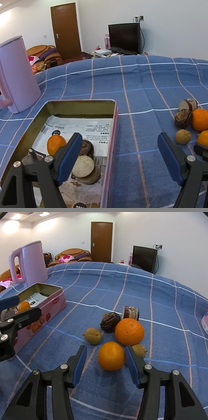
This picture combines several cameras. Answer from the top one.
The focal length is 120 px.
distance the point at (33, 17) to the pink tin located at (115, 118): 4410 millimetres
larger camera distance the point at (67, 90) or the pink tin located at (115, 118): the point at (67, 90)
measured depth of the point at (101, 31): 2374 millimetres
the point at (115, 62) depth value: 360 millimetres
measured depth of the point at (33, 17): 2639 millimetres
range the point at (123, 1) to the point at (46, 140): 2132 millimetres
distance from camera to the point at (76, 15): 3295 millimetres
